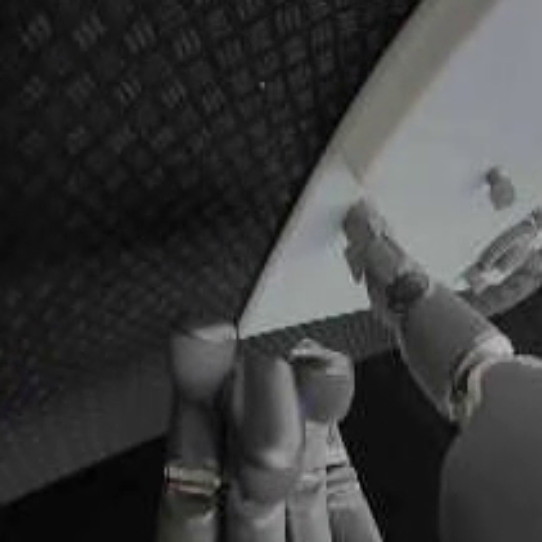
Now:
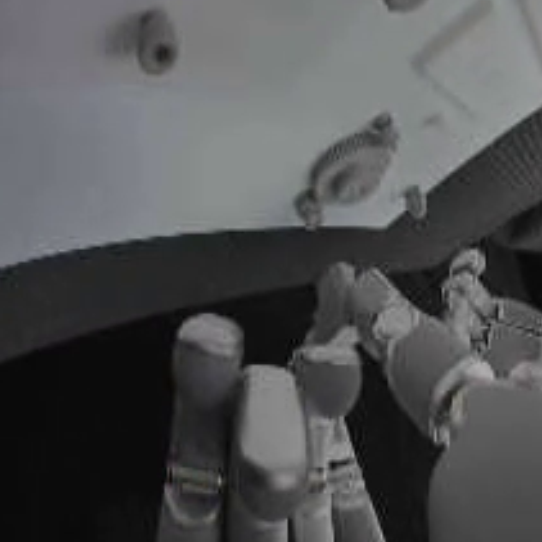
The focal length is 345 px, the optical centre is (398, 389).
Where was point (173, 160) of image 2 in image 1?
[421, 251]
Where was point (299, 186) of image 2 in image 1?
[471, 263]
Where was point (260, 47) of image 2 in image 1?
[516, 185]
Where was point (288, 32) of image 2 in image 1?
[532, 176]
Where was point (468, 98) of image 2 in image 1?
out of view
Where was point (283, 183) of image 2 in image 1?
[464, 262]
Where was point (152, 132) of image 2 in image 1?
[424, 232]
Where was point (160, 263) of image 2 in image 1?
[360, 327]
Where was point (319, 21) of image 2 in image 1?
out of view
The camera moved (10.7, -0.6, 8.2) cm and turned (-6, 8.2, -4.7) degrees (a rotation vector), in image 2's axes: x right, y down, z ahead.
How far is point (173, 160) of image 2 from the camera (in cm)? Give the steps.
Same point in image 1: (421, 251)
Lens distortion: too large to triangulate
Depth ≈ 14.1 cm
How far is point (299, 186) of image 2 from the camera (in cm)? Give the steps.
Same point in image 1: (471, 263)
Lens distortion: too large to triangulate
Depth ≈ 23.3 cm
